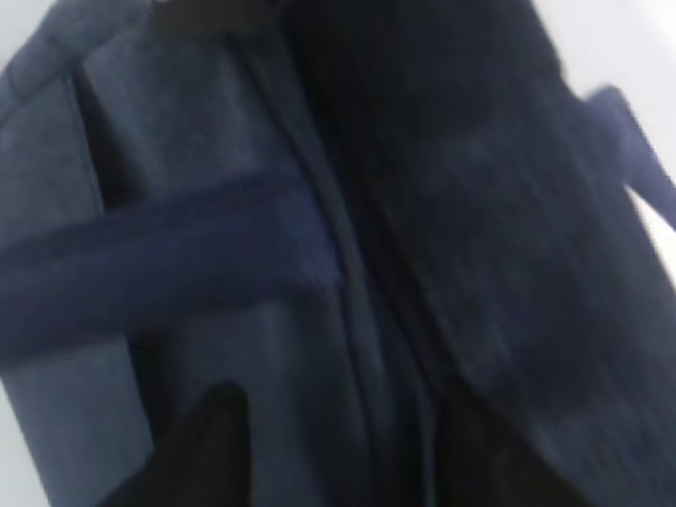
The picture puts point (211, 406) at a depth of 10.5 cm.
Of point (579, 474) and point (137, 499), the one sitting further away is point (579, 474).
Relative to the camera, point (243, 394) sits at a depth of 11.1 cm.
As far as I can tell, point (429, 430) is 11.2 cm from the camera.
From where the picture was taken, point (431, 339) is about 11.2 cm away.
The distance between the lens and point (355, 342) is 11.0 cm.
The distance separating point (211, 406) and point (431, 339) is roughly 3.5 cm.
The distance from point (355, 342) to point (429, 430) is 1.8 cm.
